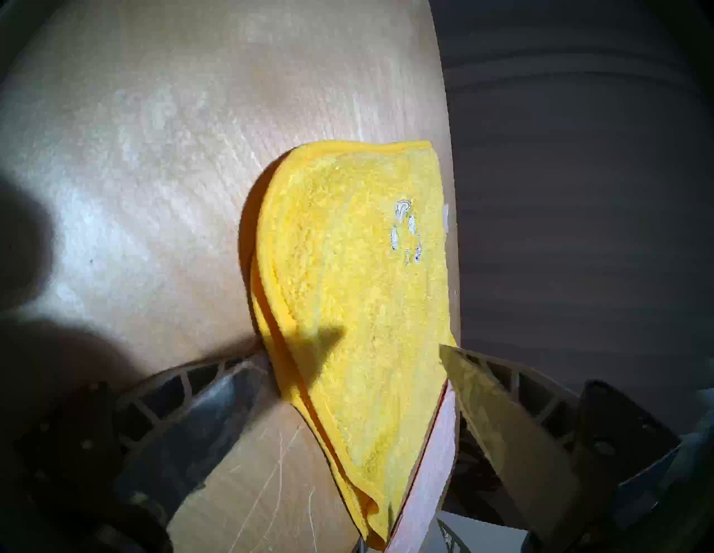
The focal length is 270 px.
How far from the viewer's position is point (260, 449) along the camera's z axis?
0.381 feet

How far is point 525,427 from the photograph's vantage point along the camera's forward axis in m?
0.062

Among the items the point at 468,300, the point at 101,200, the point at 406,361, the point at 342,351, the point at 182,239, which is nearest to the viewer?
the point at 101,200

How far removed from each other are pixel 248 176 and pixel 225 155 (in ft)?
0.039

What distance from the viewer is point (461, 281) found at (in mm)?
1119

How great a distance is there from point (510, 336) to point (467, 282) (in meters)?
0.314

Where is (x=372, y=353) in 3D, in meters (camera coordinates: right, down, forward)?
(0.014, 0.054, 0.186)

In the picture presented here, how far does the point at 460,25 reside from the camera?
2.231ft

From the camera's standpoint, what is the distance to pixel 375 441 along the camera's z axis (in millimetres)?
199

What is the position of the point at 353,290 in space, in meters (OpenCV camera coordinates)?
(0.001, 0.009, 0.160)

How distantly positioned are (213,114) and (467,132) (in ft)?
3.162

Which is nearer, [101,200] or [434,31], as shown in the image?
[101,200]

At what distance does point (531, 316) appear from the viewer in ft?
3.410

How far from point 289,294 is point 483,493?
5.288ft

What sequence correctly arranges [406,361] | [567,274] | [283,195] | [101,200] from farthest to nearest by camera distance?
[567,274] → [406,361] → [283,195] → [101,200]

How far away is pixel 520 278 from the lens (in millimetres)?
997

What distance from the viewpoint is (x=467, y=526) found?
2.620 feet

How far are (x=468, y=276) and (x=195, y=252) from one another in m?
1.139

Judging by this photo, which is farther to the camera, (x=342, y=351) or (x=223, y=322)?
(x=342, y=351)

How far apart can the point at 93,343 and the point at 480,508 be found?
1.662m

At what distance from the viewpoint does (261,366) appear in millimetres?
114

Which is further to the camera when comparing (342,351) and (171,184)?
(342,351)

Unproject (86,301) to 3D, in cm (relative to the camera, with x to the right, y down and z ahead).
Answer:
(-7.1, 0.7, 6.0)
